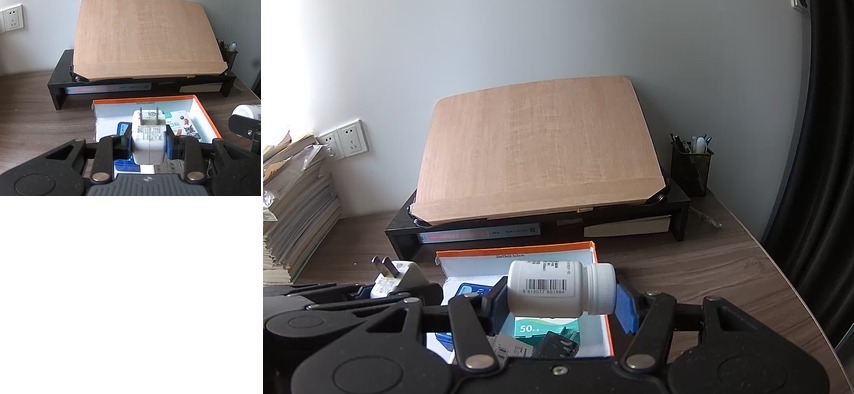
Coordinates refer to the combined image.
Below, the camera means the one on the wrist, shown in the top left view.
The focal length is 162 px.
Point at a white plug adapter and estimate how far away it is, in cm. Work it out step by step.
Position in the image: (148, 136)
Edges: (132, 136), (166, 136)
Size in pixels = 166 - 132 = 34 px
True size ~ 2.5 cm
Depth = focal length * true size / size in pixels = 162 * 2.5 / 34 = 11.9 cm
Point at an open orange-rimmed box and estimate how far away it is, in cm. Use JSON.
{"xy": [206, 115], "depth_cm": 30.9}
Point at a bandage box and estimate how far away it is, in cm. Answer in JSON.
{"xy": [184, 125], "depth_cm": 30.1}
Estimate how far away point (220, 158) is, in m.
0.07
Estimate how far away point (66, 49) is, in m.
0.46
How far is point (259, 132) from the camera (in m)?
0.09
